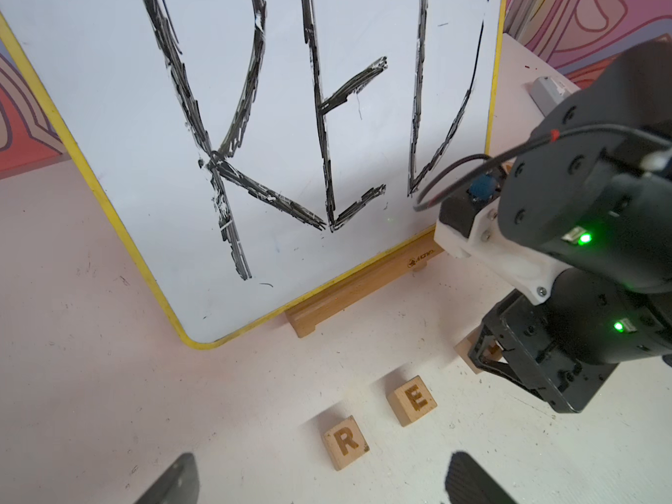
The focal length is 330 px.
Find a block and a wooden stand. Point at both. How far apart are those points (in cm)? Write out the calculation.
Block: at (345, 443), depth ≈ 28.7 cm
Wooden stand: at (319, 307), depth ≈ 32.1 cm
Gap in the image plane ≈ 11.0 cm
Depth gap = 32.1 − 28.7 = 3.4 cm
Straight-line distance = √(gap in the image plane² + depth gap²) = √(11.0² + 3.4²) = 11.5 cm
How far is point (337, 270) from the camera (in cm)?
32.4
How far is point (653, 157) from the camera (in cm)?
10.5
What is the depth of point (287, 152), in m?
0.246
